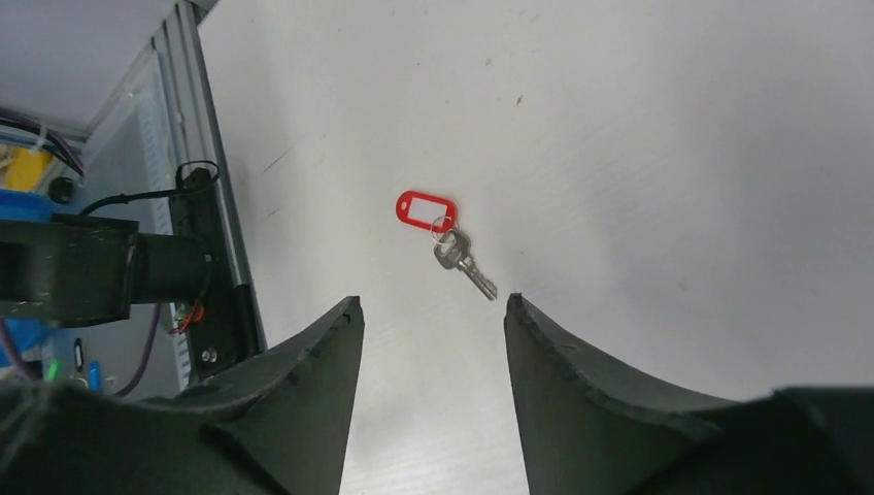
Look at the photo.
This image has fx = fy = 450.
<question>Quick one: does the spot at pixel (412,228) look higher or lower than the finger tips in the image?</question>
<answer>In the image, the spot at pixel (412,228) appears higher than the finger tips.</answer>
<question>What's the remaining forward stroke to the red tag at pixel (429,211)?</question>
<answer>4.9 inches ahead.</answer>
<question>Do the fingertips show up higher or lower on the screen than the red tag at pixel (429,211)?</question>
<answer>The fingertips are lower in the image.</answer>
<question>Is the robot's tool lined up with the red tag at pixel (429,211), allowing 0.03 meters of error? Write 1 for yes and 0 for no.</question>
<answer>0</answer>
